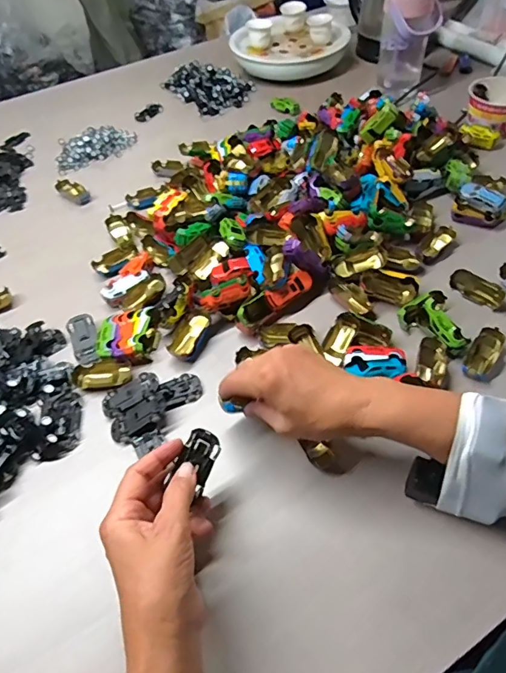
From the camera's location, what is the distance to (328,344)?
1.706 ft

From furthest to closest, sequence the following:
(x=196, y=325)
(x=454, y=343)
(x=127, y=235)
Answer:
(x=127, y=235) > (x=196, y=325) > (x=454, y=343)

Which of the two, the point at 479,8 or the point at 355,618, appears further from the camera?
the point at 479,8

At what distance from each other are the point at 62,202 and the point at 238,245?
1.069ft

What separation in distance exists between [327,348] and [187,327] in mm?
166

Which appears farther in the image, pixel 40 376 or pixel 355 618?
pixel 40 376

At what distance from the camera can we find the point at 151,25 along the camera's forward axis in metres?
2.105

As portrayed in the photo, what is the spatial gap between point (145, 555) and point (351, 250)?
405 mm

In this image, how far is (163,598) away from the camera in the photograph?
0.940ft

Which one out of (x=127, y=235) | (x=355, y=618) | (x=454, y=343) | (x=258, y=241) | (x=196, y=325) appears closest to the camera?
(x=355, y=618)

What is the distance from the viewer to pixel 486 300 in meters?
0.539

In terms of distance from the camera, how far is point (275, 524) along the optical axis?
1.365ft

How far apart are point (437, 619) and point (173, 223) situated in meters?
0.527

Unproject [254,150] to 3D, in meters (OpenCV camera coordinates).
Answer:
(0.003, -0.293, 0.709)

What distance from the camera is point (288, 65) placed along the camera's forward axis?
908 millimetres

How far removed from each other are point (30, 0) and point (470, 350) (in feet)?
8.427

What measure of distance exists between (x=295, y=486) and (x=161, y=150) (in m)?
0.652

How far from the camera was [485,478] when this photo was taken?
35.0 centimetres

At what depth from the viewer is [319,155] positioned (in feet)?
2.175

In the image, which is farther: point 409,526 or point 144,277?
point 144,277

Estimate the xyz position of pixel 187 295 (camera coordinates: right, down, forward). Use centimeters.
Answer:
(-7.9, -5.0, 55.8)

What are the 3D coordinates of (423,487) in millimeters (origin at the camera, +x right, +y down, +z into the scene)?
(143, 126, 382)

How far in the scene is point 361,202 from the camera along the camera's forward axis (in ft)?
1.966
